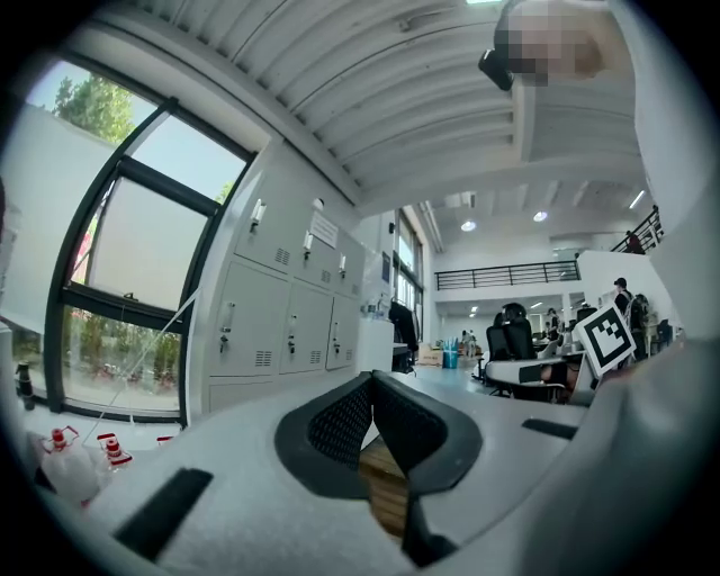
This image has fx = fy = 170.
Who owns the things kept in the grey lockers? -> Can't tell from the photo.
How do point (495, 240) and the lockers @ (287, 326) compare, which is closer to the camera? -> the lockers @ (287, 326)
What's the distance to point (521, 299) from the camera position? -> 15.1 feet
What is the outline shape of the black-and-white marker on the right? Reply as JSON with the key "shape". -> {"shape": "square"}
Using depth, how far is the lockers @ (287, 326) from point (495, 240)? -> 22.8 feet
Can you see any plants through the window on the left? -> Yes, you can.
